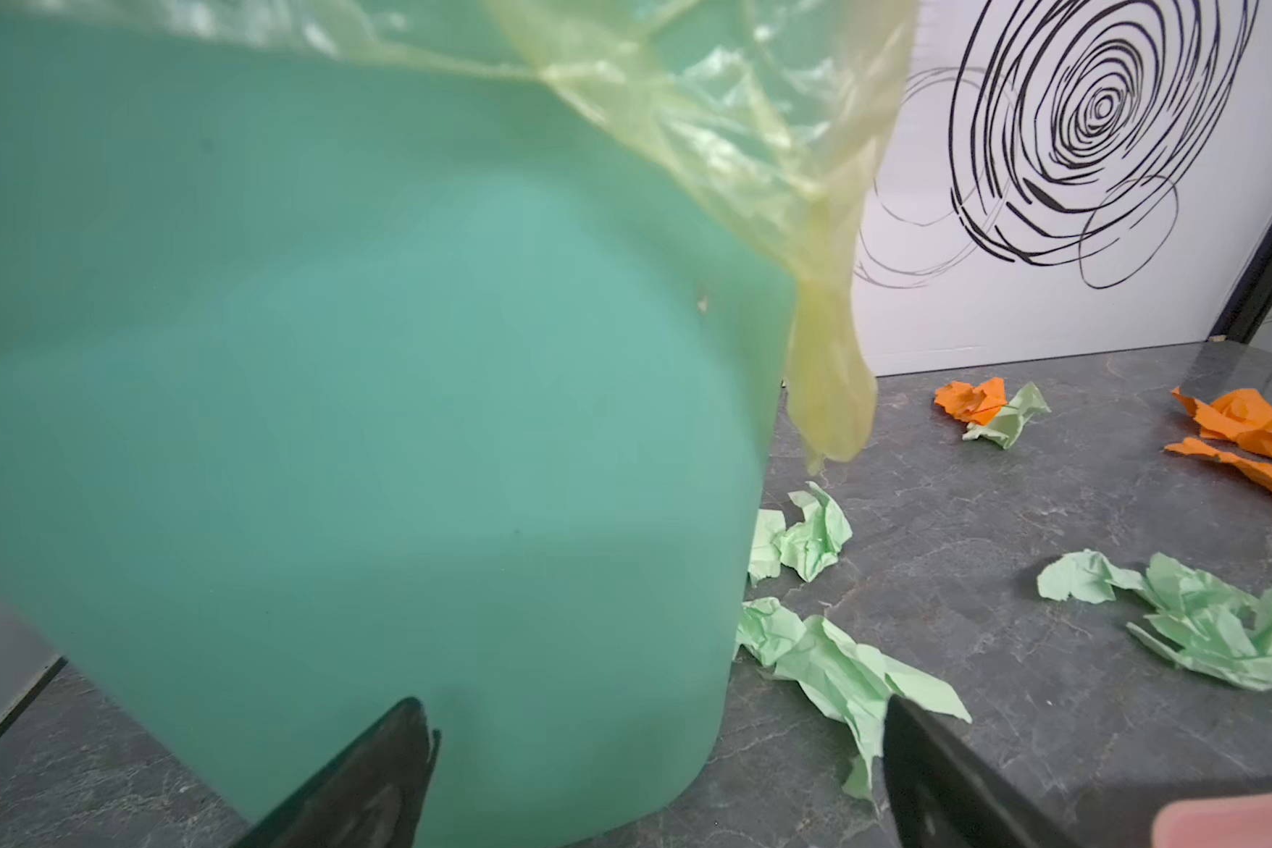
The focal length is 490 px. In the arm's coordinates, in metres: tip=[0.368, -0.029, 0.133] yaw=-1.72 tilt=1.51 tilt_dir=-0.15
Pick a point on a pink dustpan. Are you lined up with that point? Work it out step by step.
Pink dustpan: pixel (1229, 837)
Where the gripper would land if it went straight down: below the image
Offset right in the image: about 0.219 m
Offset up in the image: about 0.032 m
Image right, in the arm's axes = (cos(yaw), sin(yaw)) = (cos(-1.72), sin(-1.72)) = (-0.149, -0.989)
Image up, in the arm's axes = (-sin(yaw), cos(yaw)) = (0.989, -0.149)
Move = offset right * image right + offset up * image up = 0.219 * (-0.149, -0.989) + 0.032 * (0.989, -0.149) = (-0.001, -0.221) m
Goal = tip + move = (0.368, -0.029) + (-0.001, -0.221) = (0.367, -0.250) m
Distance to move = sqrt((-0.001)^2 + (-0.221)^2) = 0.221 m
Lined up (within 0.02 m)? 0.221 >= 0.02, so no
